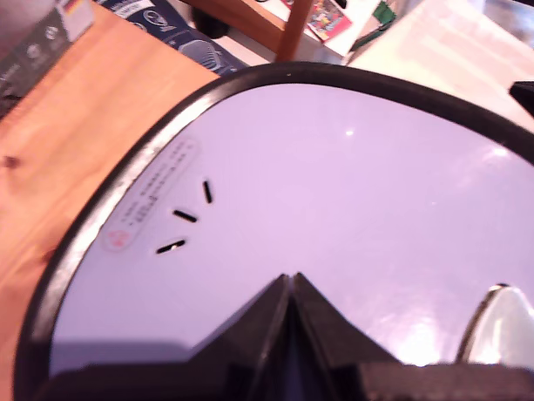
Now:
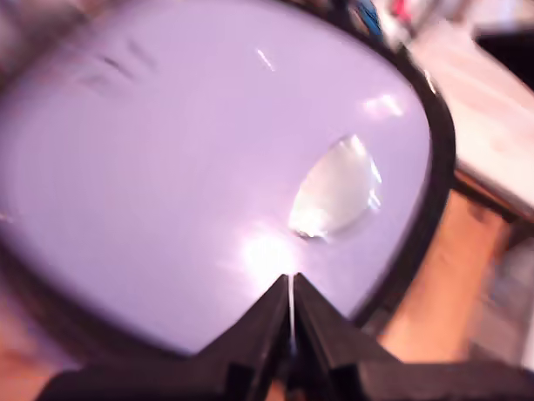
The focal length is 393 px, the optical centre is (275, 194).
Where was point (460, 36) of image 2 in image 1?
[451, 7]
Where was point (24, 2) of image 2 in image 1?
[3, 26]
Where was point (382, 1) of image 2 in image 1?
out of view
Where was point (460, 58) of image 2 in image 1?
[448, 35]
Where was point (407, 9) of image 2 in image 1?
out of view
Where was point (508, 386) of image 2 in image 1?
on the gripper
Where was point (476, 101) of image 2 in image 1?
[462, 83]
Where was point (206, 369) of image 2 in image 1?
on the gripper
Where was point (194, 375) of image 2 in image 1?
on the gripper
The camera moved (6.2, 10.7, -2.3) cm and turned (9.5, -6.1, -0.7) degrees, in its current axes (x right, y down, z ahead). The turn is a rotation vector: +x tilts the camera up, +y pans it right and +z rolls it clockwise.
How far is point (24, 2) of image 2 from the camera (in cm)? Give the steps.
Match in image 1: (3, 26)
Lens distortion: small
With the camera's turn undone = (3, 26) rotated by (-9.5, 6.1, 0.7) degrees = (74, 104)
Disparity in y = 104 - 2 = 102 px
Pixels from centre = 104 - 194 = -90 px
Depth = (focal length * move down - pixels from centre * move ahead) / disparity = (393 * 10.7 - (-90) * (-2.3)) / 102 = (4205.1 - 207) / 102 = 3998.1 / 102 = 39.2 cm
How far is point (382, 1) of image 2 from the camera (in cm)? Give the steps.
Match in image 1: out of view, so can't triangulate
Depth ~ 111.6 cm
